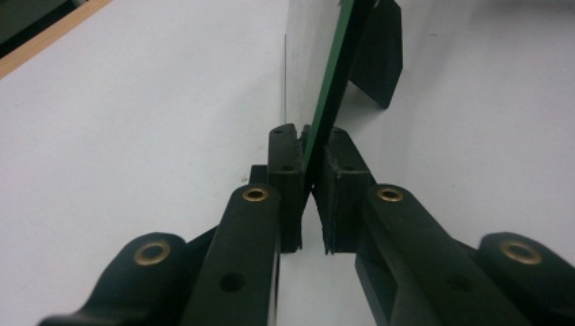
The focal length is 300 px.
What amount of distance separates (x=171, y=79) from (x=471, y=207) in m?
0.243

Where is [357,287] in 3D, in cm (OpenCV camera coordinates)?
(3.4, 6.0, 14.3)

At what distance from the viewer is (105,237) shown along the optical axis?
0.177m

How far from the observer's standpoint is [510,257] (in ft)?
0.191

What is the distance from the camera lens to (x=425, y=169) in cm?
17.4

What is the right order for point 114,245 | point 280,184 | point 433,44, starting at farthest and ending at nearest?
1. point 433,44
2. point 114,245
3. point 280,184

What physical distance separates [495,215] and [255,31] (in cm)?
24.4

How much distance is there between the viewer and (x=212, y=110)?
22.7 cm

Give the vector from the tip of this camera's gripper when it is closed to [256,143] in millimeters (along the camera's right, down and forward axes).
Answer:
(-26, -9, 95)

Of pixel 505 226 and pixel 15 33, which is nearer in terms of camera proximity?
pixel 505 226

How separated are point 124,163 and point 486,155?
0.778 ft

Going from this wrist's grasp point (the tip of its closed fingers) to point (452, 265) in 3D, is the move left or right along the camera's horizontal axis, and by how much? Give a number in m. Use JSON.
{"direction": "right", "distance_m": 0.026}

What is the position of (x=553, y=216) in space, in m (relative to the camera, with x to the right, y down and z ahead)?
(0.136, 0.027, 0.149)

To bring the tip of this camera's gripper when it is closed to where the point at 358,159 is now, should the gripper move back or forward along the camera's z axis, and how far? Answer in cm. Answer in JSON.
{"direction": "back", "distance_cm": 1.9}

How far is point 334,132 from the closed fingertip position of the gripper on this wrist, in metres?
0.014

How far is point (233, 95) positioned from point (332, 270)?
15.2 cm

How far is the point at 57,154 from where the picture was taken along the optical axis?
0.731ft

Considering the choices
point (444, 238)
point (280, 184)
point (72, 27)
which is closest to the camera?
point (444, 238)

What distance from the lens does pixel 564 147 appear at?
0.170 meters

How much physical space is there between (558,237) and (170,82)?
0.280 m

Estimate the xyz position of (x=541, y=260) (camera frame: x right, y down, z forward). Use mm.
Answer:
(50, 19, 57)

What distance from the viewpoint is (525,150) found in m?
0.172

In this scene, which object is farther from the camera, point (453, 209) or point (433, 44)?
point (433, 44)

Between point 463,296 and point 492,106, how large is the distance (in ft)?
0.626

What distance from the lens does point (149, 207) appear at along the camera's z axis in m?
0.185

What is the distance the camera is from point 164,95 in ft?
0.803

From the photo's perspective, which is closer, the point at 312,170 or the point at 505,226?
the point at 312,170
